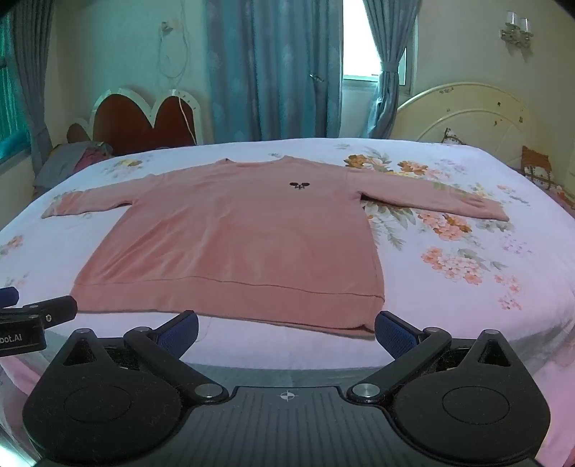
Point to a pink long-sleeved sweater.
(237, 244)
